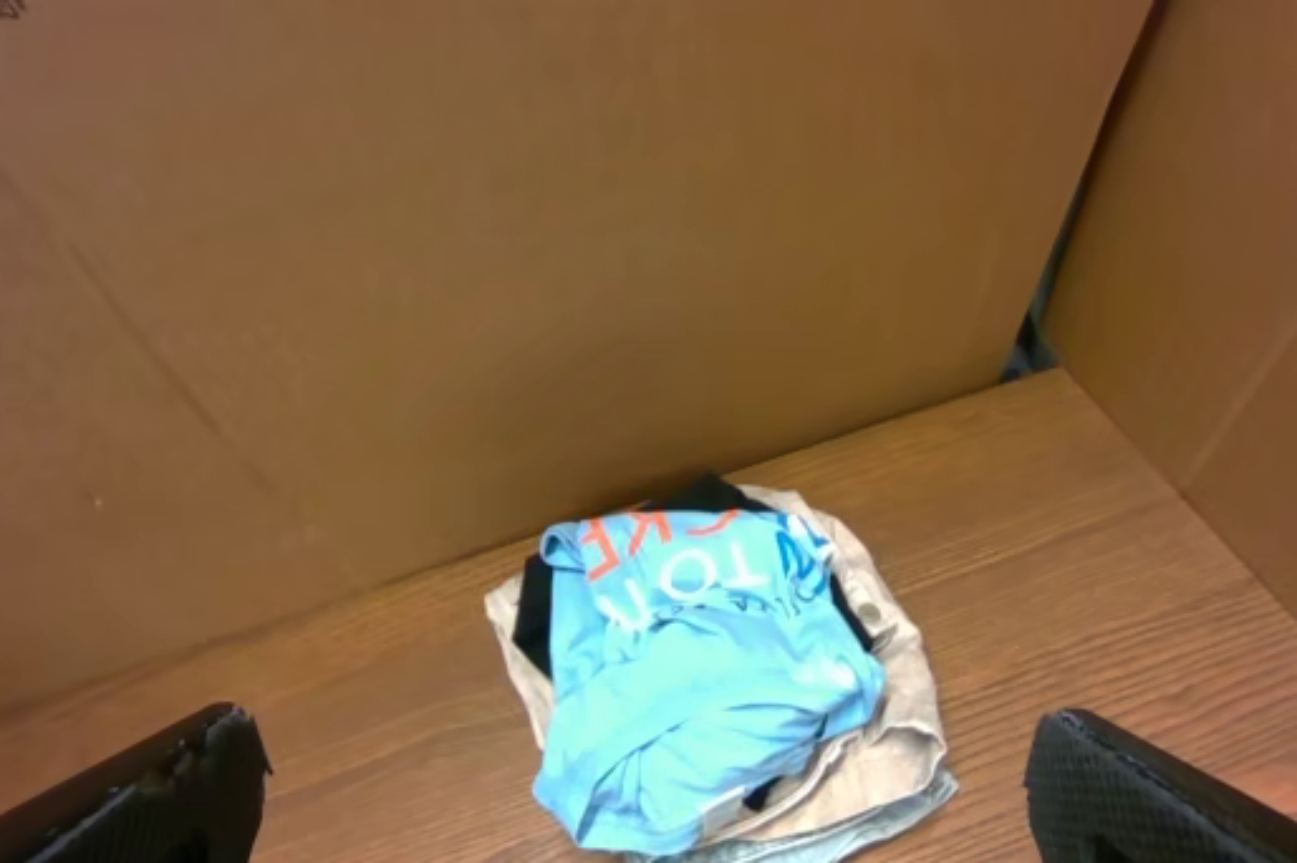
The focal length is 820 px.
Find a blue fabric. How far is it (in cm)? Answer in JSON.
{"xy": [715, 672], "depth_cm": 49.0}
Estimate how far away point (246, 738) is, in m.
0.092
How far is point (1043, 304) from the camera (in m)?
0.772
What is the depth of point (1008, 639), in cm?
62.8
